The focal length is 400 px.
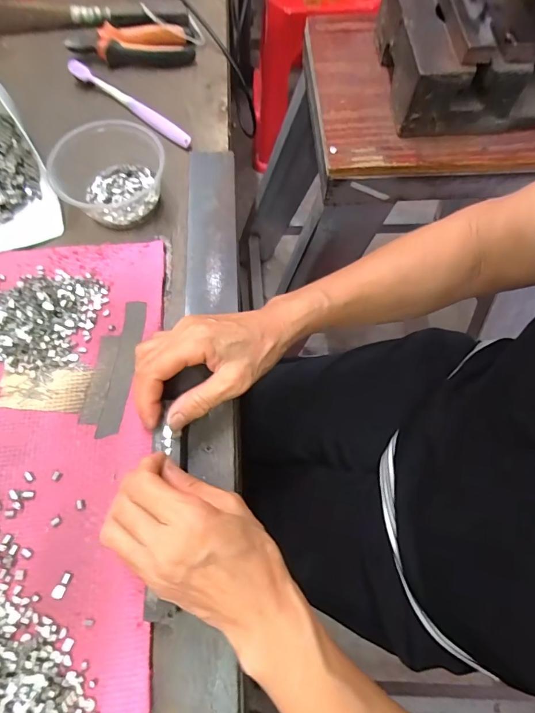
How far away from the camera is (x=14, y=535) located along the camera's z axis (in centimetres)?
29.6

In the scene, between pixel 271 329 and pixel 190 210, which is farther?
pixel 190 210

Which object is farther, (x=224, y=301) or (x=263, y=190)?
(x=263, y=190)

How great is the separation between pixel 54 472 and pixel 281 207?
0.76 m

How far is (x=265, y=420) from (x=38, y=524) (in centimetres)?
26.0

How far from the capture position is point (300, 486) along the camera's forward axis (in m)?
0.48

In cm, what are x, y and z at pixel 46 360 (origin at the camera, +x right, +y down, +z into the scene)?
(-19.0, 0.4, 34.4)

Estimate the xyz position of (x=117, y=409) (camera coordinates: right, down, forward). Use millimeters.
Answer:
(-126, 44, 335)

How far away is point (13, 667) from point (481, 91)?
0.69 m

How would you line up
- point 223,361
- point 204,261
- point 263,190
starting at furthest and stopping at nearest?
point 263,190, point 204,261, point 223,361

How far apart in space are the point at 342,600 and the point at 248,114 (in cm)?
141.5

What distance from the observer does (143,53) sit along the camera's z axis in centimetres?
48.7

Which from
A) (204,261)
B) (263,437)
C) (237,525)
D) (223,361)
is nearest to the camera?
(237,525)

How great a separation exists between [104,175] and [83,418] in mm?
259

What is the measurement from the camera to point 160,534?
0.772ft

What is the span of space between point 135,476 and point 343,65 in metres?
0.59

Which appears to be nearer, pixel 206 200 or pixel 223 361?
pixel 223 361

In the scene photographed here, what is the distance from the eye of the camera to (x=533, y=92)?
499 mm

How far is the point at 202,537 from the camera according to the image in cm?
23.2

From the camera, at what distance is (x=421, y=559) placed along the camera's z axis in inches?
14.01

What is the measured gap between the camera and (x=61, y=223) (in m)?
0.41

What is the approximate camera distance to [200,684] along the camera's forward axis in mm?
276

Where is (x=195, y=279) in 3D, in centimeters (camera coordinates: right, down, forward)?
(-6.8, -7.3, 38.1)
